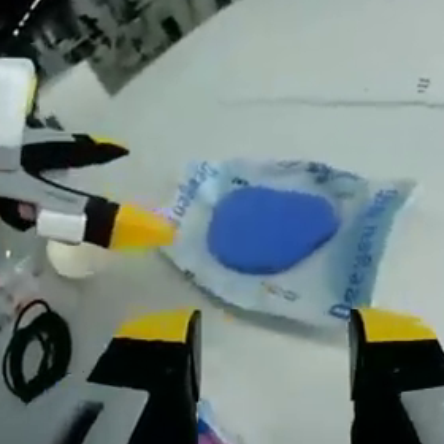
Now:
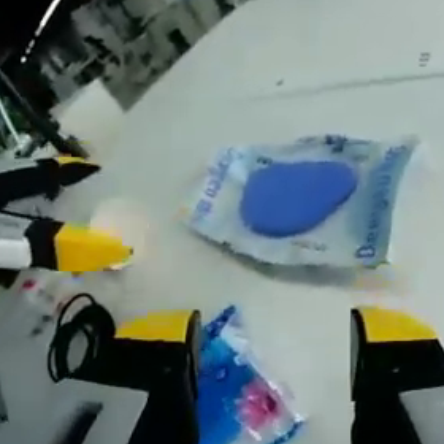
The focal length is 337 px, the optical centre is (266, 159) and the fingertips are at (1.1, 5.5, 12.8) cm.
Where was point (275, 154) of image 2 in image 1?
[252, 176]
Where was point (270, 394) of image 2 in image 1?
out of view
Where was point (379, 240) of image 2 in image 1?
[359, 299]
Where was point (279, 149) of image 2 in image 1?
[258, 171]
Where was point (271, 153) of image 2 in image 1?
[248, 174]
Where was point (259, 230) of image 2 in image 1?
[226, 263]
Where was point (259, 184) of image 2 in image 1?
[230, 209]
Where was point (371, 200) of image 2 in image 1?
[354, 250]
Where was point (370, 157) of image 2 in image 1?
[356, 196]
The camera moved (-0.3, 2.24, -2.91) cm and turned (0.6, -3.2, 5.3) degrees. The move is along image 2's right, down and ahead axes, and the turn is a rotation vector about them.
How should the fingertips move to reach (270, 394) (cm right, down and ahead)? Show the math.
In image 1: out of view, so can't triangulate
Depth ≈ 15.8 cm
Right of the camera ≈ 0.2 cm
Down from the camera ≈ 13.4 cm
From the fingertips = (right, down, depth) - fingertips = (0.2, 13.4, 15.8) - (1.1, 5.5, 12.8) = (-0.9, 7.9, 3.0) cm
If I closed now, would that point be between the fingertips? no
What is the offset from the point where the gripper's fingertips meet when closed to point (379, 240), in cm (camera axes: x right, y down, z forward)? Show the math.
In image 1: (359, 299)
Lens distortion: too large to triangulate
Depth ≈ 18.1 cm
Right of the camera ≈ 6.5 cm
Down from the camera ≈ 4.6 cm
From the fingertips = (right, down, depth) - fingertips = (6.5, 4.6, 18.1) - (1.1, 5.5, 12.8) = (5.4, -0.9, 5.3) cm
If I closed now, would that point be between the fingertips? no
